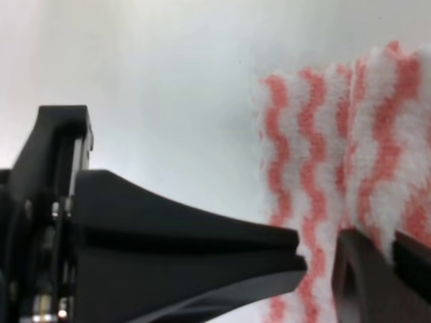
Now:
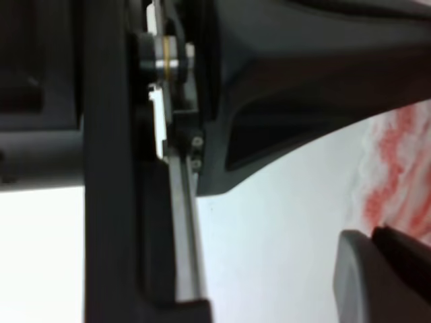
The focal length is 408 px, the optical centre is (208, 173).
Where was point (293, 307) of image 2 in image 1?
out of view
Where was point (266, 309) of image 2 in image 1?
out of view
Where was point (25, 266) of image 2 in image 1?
out of view
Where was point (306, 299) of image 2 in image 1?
out of view
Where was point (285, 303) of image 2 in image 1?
out of view
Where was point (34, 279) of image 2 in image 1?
out of view
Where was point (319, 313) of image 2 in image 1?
out of view
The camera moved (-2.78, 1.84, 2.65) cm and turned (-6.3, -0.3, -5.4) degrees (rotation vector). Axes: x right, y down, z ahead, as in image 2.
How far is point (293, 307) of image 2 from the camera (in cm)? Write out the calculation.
Match in image 1: out of view, so can't triangulate
Estimated depth ≈ 18.8 cm
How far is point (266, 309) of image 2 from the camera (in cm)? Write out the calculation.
Match in image 1: out of view, so can't triangulate
Estimated depth ≈ 19.6 cm
